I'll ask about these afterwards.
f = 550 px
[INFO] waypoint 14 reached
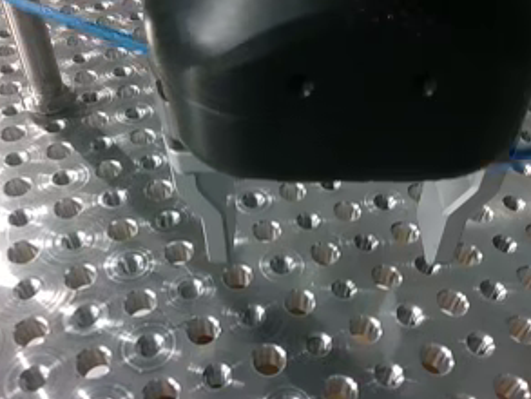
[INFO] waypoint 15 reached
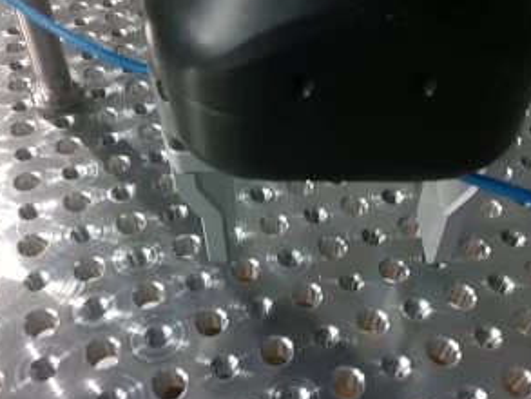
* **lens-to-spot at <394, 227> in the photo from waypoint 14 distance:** 178 millimetres
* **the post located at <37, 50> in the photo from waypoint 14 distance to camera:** 196 millimetres
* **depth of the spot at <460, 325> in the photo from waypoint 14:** 152 millimetres
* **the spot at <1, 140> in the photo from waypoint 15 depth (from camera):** 201 millimetres
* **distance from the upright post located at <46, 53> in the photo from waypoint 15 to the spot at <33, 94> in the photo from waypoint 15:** 24 millimetres
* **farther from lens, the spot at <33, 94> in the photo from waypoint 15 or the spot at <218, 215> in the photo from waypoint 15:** The spot at <33, 94> in the photo from waypoint 15
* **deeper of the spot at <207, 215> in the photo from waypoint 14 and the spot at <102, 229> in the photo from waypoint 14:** The spot at <102, 229> in the photo from waypoint 14
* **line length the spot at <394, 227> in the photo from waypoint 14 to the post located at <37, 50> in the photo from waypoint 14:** 136 millimetres
